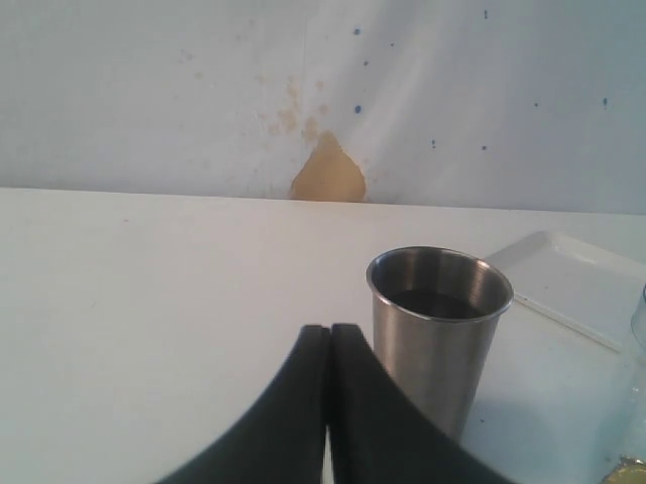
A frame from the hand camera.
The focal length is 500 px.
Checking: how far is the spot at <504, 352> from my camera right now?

~43.6cm

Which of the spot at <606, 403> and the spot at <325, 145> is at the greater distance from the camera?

the spot at <325, 145>

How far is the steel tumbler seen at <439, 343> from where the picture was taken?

~28.2cm

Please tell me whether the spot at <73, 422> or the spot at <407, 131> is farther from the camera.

the spot at <407, 131>

